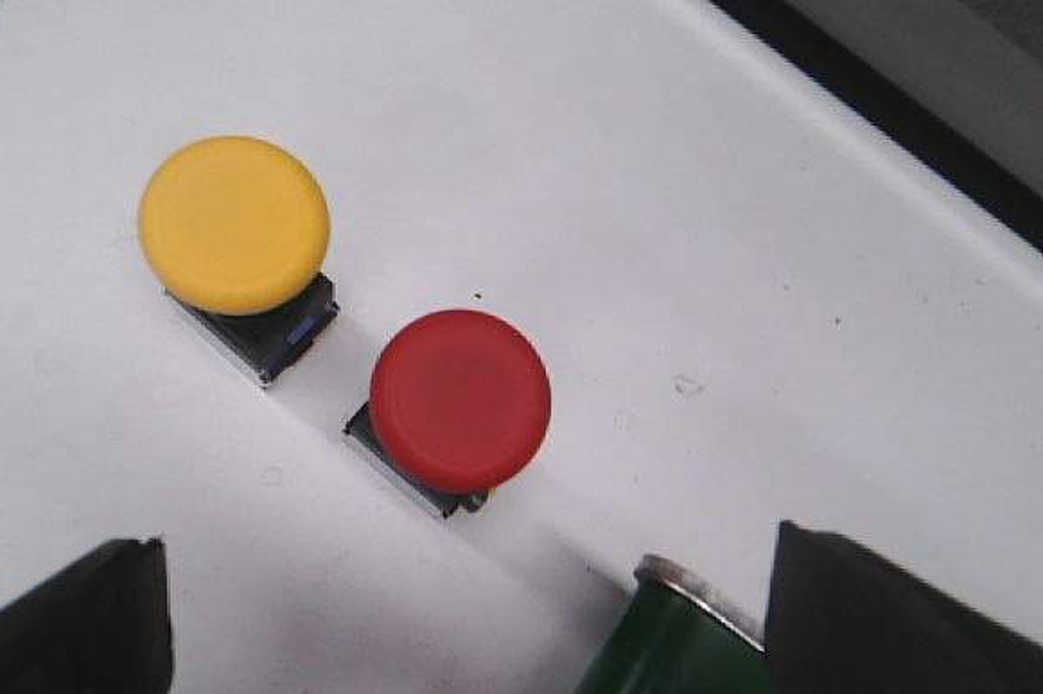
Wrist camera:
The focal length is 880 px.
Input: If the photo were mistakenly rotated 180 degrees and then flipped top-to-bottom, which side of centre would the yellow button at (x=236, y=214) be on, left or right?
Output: right
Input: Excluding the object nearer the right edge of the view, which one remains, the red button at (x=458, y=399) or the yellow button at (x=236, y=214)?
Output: the yellow button
